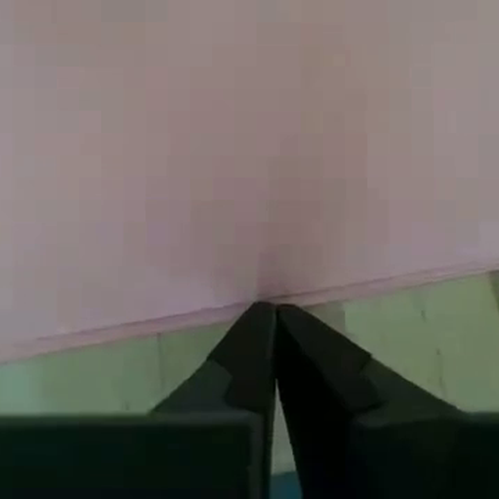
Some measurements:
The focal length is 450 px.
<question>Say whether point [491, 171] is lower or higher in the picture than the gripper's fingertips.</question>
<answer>higher</answer>
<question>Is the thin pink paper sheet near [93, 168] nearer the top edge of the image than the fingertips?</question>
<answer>yes</answer>
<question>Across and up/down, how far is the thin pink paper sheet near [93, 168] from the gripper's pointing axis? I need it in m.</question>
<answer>left 0.045 m and up 0.036 m</answer>
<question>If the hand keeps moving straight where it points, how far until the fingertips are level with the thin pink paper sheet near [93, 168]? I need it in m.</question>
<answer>0.013 m</answer>
